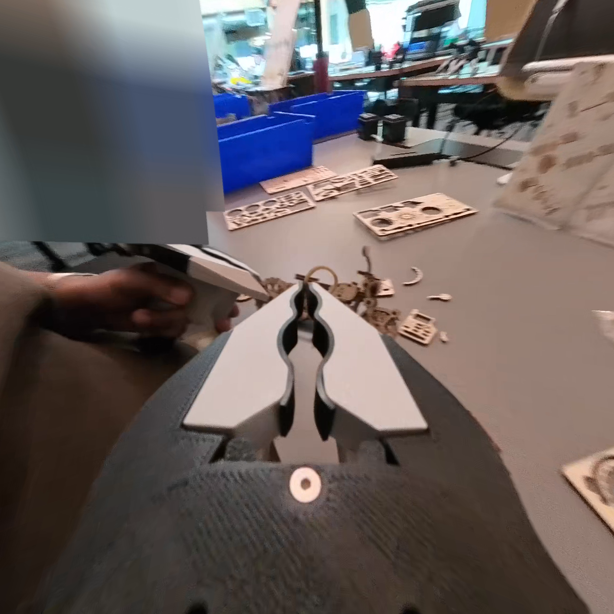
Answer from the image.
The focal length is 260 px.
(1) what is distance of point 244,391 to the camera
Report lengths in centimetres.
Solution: 7.3 centimetres
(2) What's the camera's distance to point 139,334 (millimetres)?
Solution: 255 millimetres
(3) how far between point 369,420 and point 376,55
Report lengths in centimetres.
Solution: 305.9 centimetres
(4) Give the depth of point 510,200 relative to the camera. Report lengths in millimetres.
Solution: 363 millimetres
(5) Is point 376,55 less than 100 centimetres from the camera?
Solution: no
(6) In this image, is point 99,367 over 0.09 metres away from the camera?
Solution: yes
